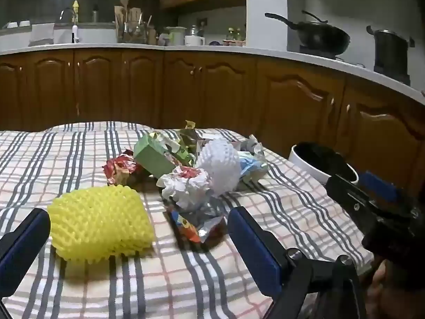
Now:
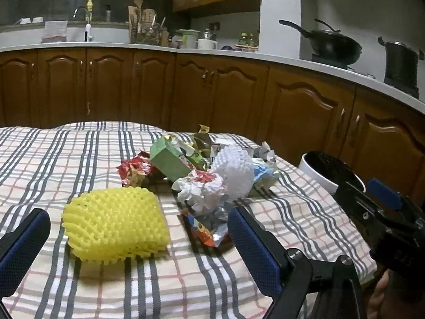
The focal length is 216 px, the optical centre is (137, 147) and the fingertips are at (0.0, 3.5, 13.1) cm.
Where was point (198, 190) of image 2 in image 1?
[183, 186]
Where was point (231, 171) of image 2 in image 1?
[217, 166]
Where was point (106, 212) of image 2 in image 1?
[87, 211]
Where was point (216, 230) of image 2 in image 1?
[202, 225]
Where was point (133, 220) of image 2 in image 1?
[114, 218]
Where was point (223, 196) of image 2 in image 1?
[208, 191]
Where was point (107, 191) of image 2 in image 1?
[89, 190]
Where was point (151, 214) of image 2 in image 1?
[134, 212]
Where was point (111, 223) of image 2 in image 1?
[92, 222]
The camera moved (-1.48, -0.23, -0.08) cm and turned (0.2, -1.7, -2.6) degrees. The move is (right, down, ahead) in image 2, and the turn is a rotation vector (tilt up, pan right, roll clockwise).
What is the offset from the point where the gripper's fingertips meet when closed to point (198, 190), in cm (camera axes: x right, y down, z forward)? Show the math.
In image 1: (183, 186)
Lens distortion: too large to triangulate
Estimated depth ≈ 26.0 cm
Right of the camera ≈ 7.7 cm
Down from the camera ≈ 5.4 cm
Offset = (right, down, depth) − fingertips = (7.7, 5.4, 26.0) − (0.0, 3.5, 13.1) = (7.7, 1.9, 12.9) cm
If I closed now, would that point be between the fingertips? no
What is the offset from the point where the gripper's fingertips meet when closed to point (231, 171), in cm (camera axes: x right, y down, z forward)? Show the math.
In image 1: (217, 166)
Lens distortion: small
With the camera's turn undone = (217, 166) rotated by (-0.2, 1.7, 2.6) degrees = (223, 171)
Parallax in x = 223 − 231 = -8 px, too small to triangulate
Estimated depth ≈ 28.4 cm
Right of the camera ≈ 13.4 cm
Down from the camera ≈ 3.5 cm
Offset = (right, down, depth) − fingertips = (13.4, 3.5, 28.4) − (0.0, 3.5, 13.1) = (13.4, 0.0, 15.3) cm
If I closed now, would that point be between the fingertips? no
